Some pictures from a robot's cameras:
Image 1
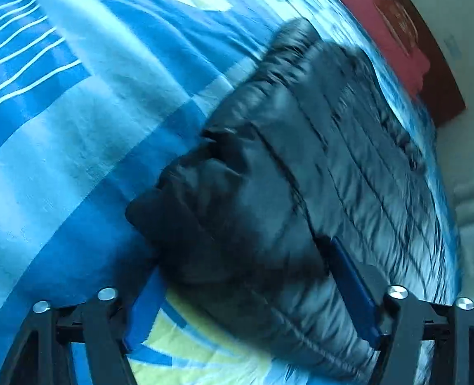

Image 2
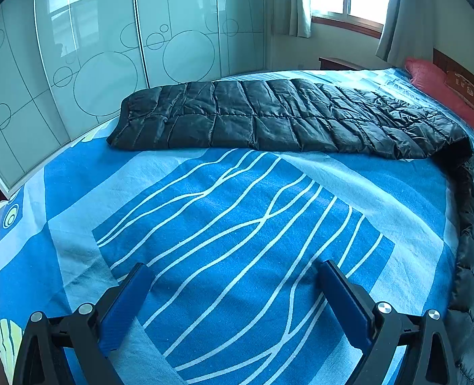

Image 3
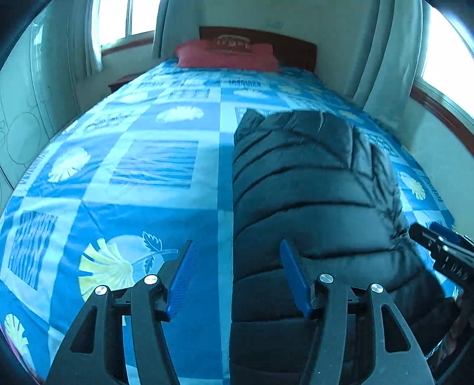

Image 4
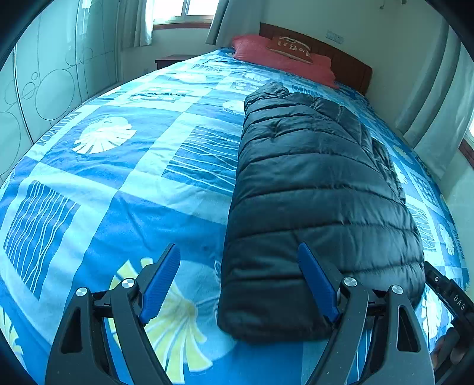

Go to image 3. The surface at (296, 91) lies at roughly 78.4 centimetres from the camera.
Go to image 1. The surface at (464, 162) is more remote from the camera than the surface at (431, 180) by 29.2 centimetres.
